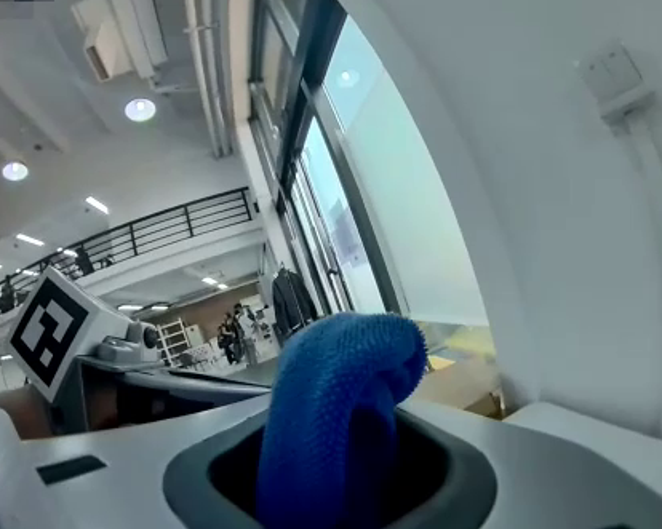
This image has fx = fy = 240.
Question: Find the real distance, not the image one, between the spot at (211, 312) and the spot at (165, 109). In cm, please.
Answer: 502.1

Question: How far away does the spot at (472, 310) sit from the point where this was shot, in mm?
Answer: 927

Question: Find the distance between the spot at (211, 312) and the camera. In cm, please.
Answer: 619.2

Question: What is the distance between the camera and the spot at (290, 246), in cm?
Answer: 388.5

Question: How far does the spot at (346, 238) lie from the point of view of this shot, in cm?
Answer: 182.2

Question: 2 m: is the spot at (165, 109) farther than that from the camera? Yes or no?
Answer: Yes

